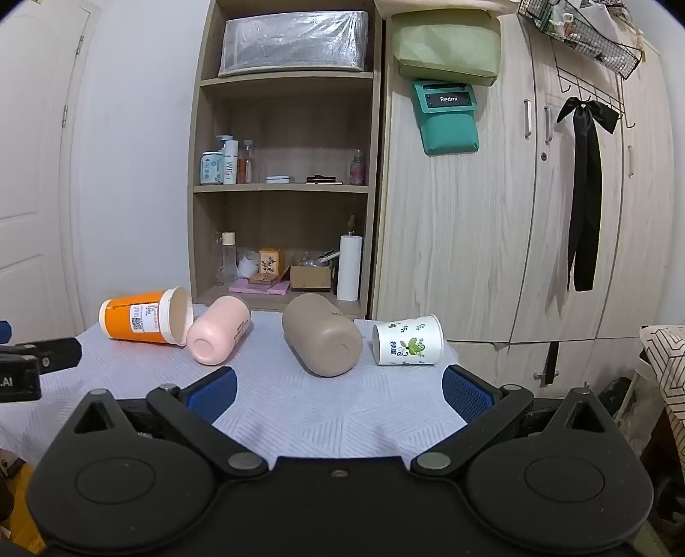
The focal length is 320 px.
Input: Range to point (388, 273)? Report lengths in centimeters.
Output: ~74.8 cm.
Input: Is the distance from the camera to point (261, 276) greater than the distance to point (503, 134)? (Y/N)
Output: Y.
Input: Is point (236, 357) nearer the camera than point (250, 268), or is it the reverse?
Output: Point (236, 357).
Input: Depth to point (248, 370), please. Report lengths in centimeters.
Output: ~37.7 cm.
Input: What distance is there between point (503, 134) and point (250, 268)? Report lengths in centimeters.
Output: ~83.4 cm.
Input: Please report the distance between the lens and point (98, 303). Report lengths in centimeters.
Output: ~123.6 cm.
